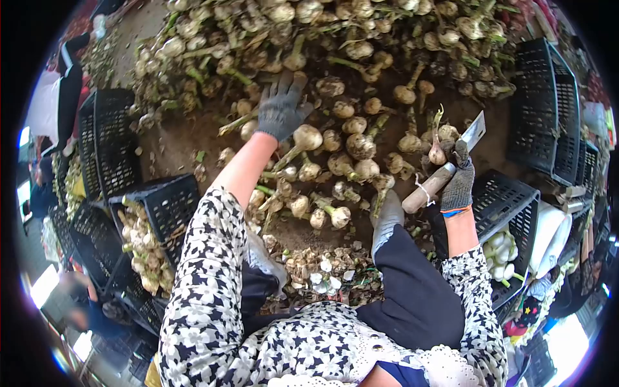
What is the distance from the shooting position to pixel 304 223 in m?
0.58

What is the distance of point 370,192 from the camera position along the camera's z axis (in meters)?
0.53

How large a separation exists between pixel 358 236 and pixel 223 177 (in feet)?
1.45

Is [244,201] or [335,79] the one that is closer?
[244,201]

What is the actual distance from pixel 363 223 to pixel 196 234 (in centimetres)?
46.0

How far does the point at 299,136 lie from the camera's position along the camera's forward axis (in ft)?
1.38

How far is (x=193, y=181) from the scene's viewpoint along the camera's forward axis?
0.55 meters

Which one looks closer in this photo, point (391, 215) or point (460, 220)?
point (460, 220)

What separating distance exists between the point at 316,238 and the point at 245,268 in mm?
234

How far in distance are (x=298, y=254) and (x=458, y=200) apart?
481 millimetres

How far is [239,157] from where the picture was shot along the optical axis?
0.933 feet

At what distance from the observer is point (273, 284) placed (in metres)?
0.54

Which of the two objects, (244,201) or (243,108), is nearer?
(244,201)

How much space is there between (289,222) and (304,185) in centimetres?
12.5

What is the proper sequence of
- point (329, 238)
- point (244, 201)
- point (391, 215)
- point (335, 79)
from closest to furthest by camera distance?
1. point (244, 201)
2. point (335, 79)
3. point (391, 215)
4. point (329, 238)

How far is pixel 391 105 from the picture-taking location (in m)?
0.45

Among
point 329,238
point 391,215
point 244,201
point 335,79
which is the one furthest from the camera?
point 329,238

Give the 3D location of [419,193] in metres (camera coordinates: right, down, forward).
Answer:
(0.161, -0.003, 0.303)

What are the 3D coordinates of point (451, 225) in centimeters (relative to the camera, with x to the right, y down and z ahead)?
(23.1, 5.5, 30.1)

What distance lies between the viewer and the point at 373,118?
1.516ft

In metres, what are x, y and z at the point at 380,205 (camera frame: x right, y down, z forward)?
(0.144, 0.025, 0.488)

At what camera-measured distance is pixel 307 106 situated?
0.37 m

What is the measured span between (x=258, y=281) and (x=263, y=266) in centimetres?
6.2
